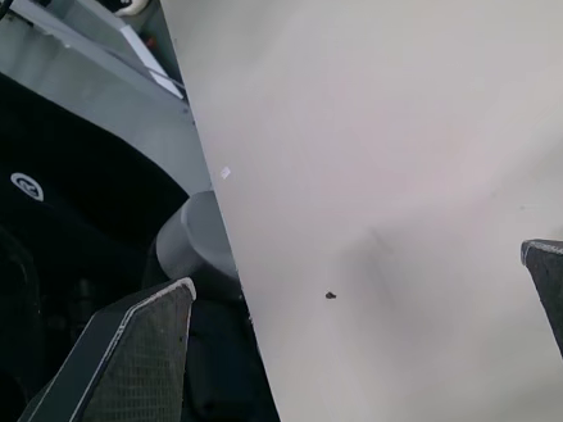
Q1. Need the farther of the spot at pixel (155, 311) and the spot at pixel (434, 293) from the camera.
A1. The spot at pixel (434, 293)

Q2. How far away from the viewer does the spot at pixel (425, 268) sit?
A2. Approximately 5.8in

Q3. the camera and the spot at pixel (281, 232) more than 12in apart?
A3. No

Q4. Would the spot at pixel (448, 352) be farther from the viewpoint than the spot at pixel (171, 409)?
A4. Yes

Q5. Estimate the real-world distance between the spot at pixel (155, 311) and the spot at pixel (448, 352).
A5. Approximately 3.3in

